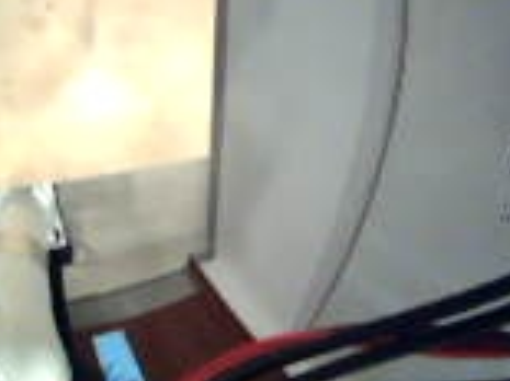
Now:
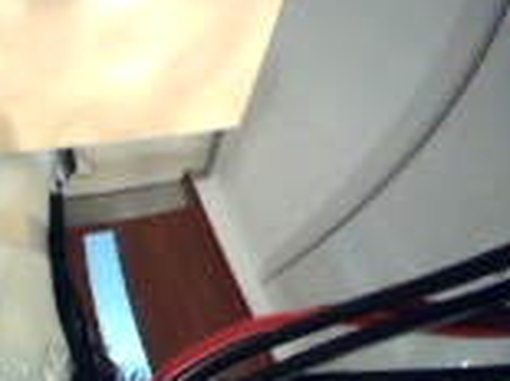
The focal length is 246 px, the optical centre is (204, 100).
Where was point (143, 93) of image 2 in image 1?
[121, 126]
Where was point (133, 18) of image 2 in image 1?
[108, 65]
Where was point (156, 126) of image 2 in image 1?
[136, 157]
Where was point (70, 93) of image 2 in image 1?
[65, 127]
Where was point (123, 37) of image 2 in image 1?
[102, 80]
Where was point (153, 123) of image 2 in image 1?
[133, 154]
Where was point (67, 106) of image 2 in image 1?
[62, 139]
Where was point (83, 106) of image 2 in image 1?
[75, 139]
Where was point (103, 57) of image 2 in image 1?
[89, 96]
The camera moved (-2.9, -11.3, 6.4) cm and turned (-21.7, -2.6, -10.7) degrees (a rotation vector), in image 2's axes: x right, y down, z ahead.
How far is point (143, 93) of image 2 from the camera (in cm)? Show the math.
Same point in image 1: (121, 126)
Lens distortion: small
Without the rotation = (121, 126) rotated by (21.7, 2.6, 10.7) degrees = (135, 16)
Disparity in y = 16 − 93 = -77 px
Pixels from centre = 16 − 100 = -84 px
Depth = (focal length × move down − pixels from centre × move ahead) / disparity = (246 × (-11.3) − (-84) × 6.4) / (-77) = (-2779.8 − (-537.6)) / (-77) = -2242.2 / (-77) = 29.1 cm
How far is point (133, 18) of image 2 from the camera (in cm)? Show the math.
Same point in image 1: (108, 65)
Lens distortion: small
Without the rotation = (108, 65) rotated by (21.7, 2.6, 10.7) degrees = (126, -59)
Disparity in y = -59 − 18 = -77 px
Pixels from centre = -59 − 100 = -159 px
Depth = (focal length × move down − pixels from centre × move ahead) / disparity = (246 × (-11.3) − (-159) × 6.4) / (-77) = (-2779.8 − (-1017.6)) / (-77) = -1762.2 / (-77) = 22.9 cm
